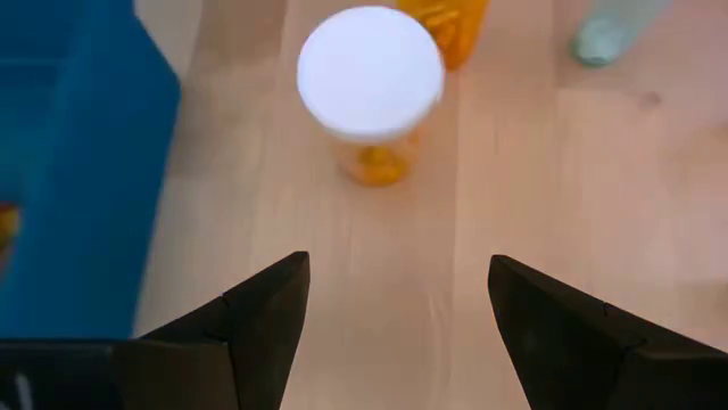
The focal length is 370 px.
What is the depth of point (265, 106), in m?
0.19
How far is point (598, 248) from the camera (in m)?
0.16
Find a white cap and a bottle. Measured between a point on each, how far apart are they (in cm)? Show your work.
White cap: at (370, 62), depth: about 11.8 cm
Bottle: at (451, 17), depth: about 15.4 cm
Gap across the image: about 4.8 cm
Depth gap = 15.4 - 11.8 = 3.6 cm
Straight-line distance = sqrt(gap across the image^2 + depth gap^2) = sqrt(4.8^2 + 3.6^2) = 6.0 cm
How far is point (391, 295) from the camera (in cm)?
16.3
